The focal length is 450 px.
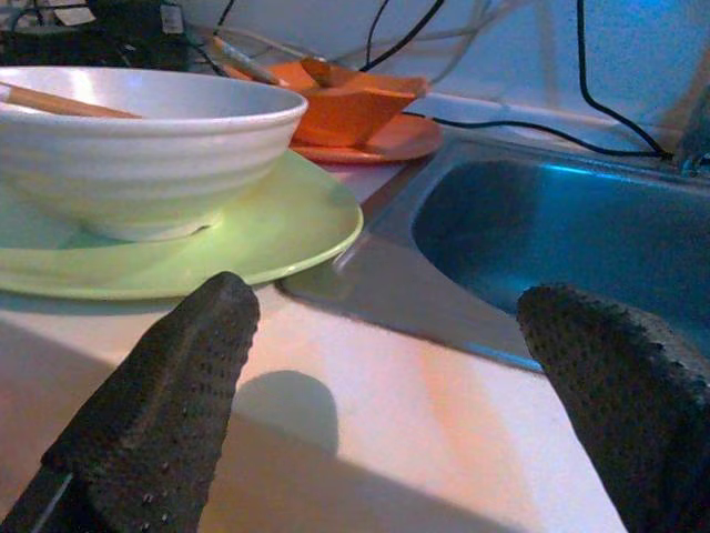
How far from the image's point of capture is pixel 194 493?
0.070 meters

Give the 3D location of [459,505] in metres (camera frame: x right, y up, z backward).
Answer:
(0.029, -0.067, -0.126)

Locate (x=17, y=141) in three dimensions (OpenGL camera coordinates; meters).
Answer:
(-0.114, 0.042, -0.151)

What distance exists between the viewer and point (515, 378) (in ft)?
0.557

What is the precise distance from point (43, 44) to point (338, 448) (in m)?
0.511

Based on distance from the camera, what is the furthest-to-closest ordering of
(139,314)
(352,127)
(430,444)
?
(352,127)
(139,314)
(430,444)

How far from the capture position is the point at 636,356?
6.7 cm

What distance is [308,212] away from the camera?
0.262 metres

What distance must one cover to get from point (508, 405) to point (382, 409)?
4.5 cm

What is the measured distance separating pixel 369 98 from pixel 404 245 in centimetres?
16.6

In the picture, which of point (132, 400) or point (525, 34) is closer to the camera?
point (132, 400)

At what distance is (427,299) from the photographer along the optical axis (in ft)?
0.702

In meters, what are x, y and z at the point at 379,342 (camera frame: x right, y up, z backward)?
(0.009, -0.031, -0.182)

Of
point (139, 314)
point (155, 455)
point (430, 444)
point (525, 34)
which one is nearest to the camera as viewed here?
point (155, 455)

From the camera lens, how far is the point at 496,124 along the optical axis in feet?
1.852

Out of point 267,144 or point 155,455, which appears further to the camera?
point 267,144

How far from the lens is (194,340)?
0.073 meters

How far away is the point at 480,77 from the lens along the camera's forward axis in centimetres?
54.9

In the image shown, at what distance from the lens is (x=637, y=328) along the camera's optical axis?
7.0cm

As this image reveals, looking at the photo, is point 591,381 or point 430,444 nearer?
point 591,381

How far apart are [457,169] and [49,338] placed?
0.367 meters

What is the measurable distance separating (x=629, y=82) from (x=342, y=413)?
20.75 inches

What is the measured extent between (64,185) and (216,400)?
0.450 ft
